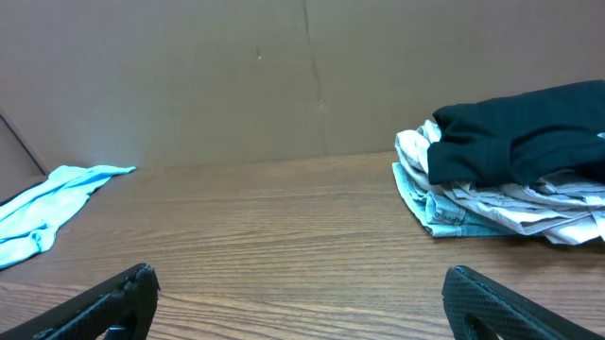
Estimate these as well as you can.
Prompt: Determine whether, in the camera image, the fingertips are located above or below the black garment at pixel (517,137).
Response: Below.

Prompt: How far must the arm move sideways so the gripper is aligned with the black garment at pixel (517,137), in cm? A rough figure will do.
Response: Right by 21 centimeters.

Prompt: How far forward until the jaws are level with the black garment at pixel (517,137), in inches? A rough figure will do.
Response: About 8 inches.

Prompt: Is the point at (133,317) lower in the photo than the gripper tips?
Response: Yes.

